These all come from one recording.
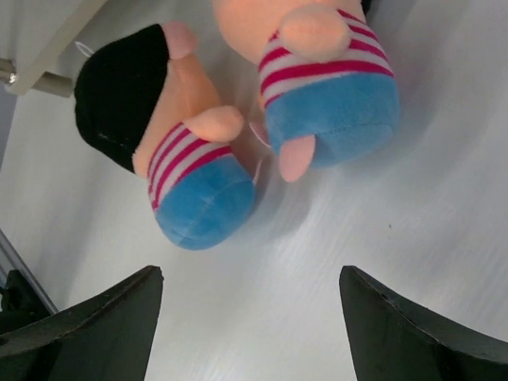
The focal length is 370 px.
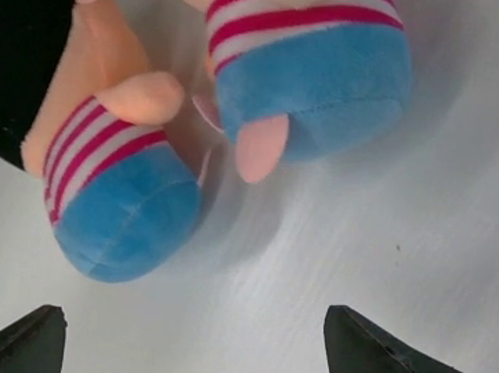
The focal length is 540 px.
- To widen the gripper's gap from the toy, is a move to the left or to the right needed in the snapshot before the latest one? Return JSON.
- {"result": "right"}
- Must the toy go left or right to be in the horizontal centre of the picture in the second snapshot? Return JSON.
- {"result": "right"}
